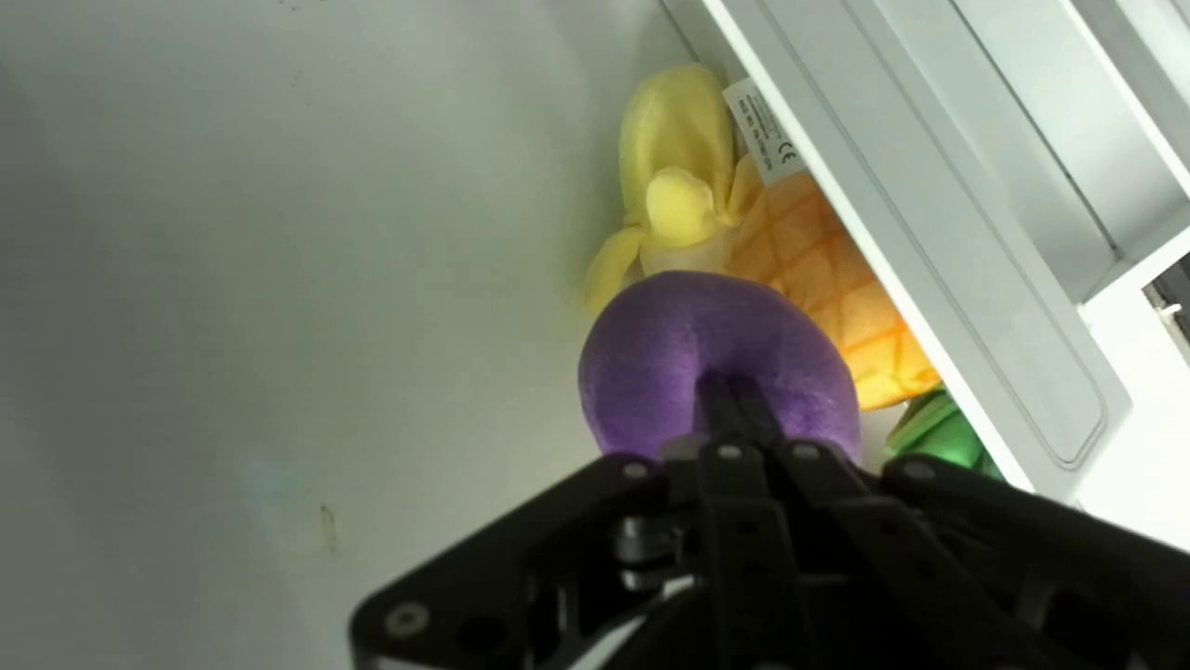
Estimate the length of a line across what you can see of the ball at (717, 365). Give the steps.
Real size ≈ 6.9 cm
Edge pixels: (578, 363), (847, 367)
Size in the image = √((847 - 578)² + (367 - 363)²) = 269 px
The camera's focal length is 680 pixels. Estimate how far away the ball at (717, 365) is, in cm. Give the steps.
Depth = focal length × real size / size in the image = 680 × 6.9 / 269 = 17.4 cm
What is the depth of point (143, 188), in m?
0.273
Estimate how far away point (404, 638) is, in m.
0.084
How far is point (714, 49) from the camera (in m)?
0.317
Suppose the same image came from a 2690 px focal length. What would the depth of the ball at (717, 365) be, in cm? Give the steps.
Depth = focal length × real size / size in the image = 2690 × 6.9 / 269 = 69.0 cm
